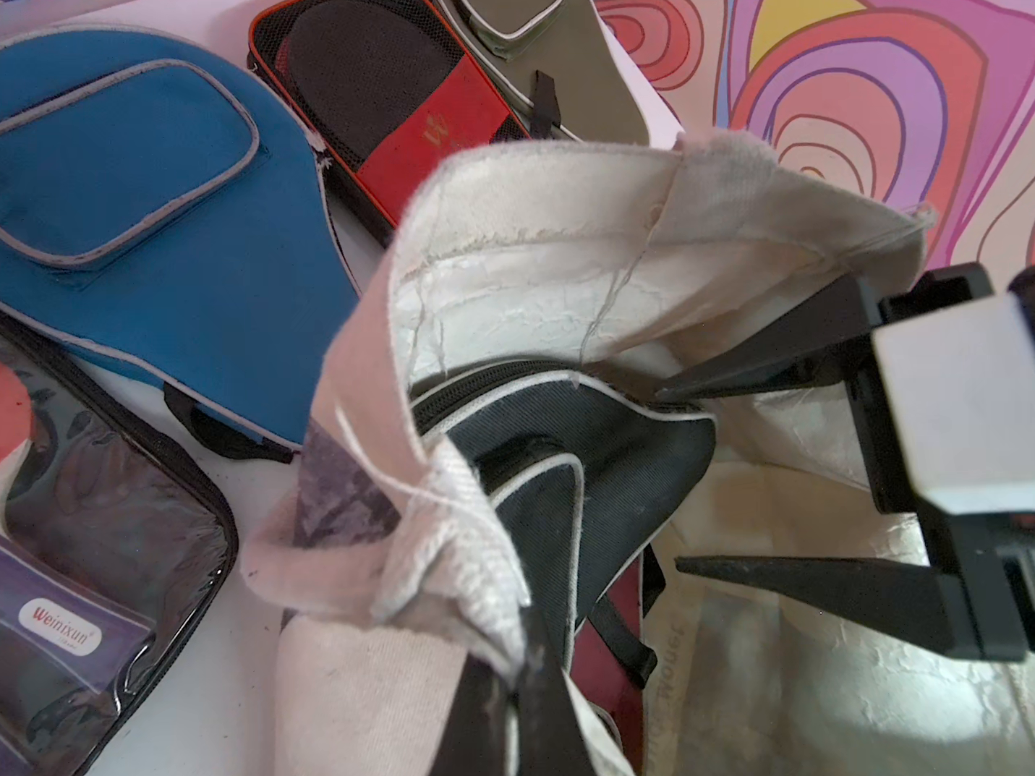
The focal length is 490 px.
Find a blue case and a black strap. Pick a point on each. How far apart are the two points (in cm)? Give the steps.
Blue case: at (111, 168), depth ≈ 27.8 cm
Black strap: at (207, 431), depth ≈ 28.8 cm
Difference in the image plane ≈ 15.1 cm
Depth difference = 28.8 - 27.8 = 1.0 cm
Total distance = √(difference in the image plane² + depth difference²) = √(15.1² + 1.0²) = 15.1 cm
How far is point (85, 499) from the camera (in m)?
0.247
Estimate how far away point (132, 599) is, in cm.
24.1
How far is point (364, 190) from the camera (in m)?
0.354
